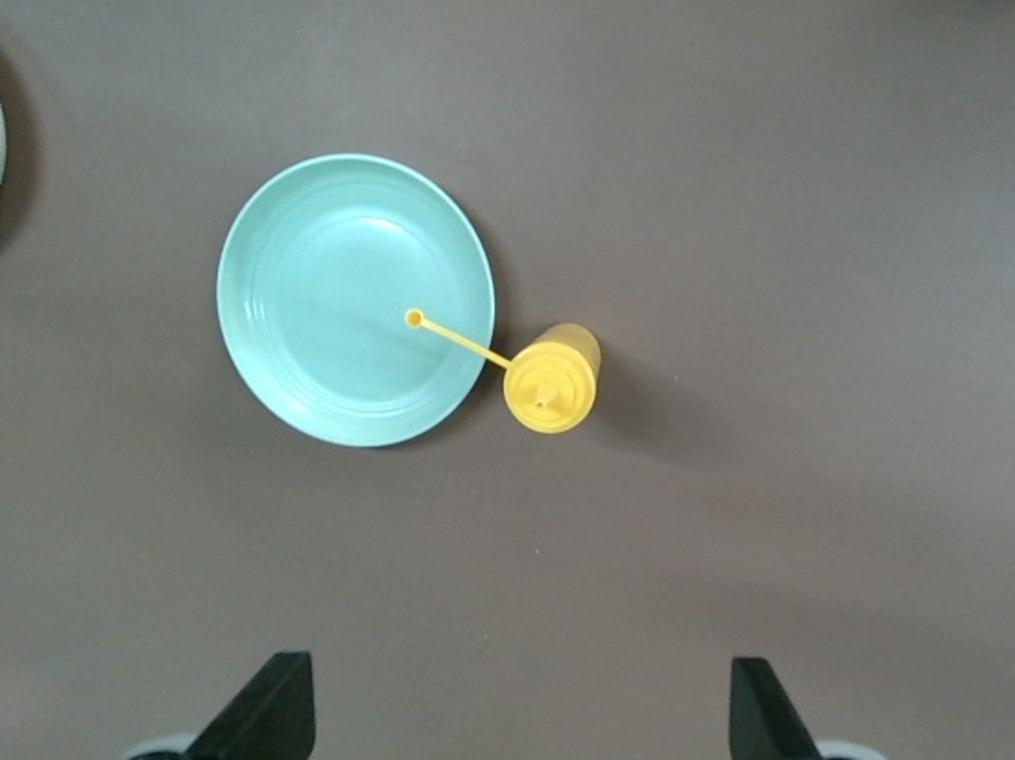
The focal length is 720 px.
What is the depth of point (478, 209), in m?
0.494
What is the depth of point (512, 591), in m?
0.544
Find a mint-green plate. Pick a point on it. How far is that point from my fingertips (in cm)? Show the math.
Where the fingertips would meet: pixel (528, 672), depth ≈ 16.4 cm
Mint-green plate: pixel (351, 242), depth ≈ 50.2 cm
Forward = object depth − fingertip depth = 50.2 − 16.4 = 33.8 cm
Right of the fingertips ≈ -14.7 cm
Down from the fingertips ≈ -18.0 cm
Total distance = √(forward² + right² + down²) = √(33.8² + (-14.7)² + (-18.0)²) = 41.0 cm
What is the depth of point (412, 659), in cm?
56.4
